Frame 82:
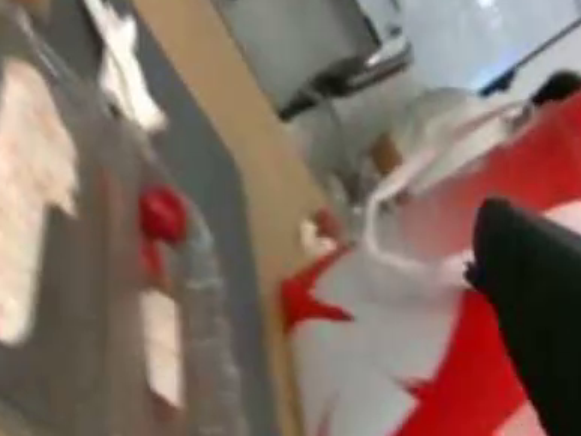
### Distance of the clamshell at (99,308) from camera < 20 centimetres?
no

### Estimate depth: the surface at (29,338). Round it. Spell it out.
thirty-one centimetres

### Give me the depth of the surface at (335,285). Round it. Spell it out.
sixty-three centimetres

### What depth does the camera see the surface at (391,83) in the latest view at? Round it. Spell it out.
two hundred sixty centimetres

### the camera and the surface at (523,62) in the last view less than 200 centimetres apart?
no

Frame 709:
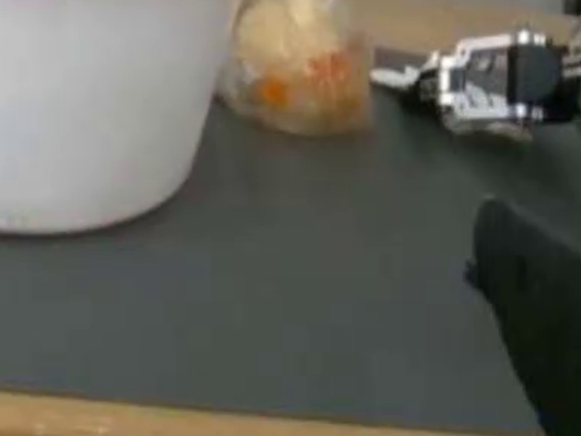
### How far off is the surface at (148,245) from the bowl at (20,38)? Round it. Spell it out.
nine centimetres

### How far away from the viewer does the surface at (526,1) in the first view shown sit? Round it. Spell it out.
three hundred forty-five centimetres

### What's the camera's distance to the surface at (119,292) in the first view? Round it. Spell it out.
thirty-nine centimetres

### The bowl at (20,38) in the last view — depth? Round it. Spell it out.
twenty-four centimetres

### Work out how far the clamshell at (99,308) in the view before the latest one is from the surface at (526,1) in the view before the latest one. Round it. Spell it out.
three hundred thirty-five centimetres

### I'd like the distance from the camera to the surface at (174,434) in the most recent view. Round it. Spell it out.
twenty-three centimetres

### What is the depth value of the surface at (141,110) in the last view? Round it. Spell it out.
twenty-eight centimetres

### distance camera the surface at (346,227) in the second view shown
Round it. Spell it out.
thirty-six centimetres

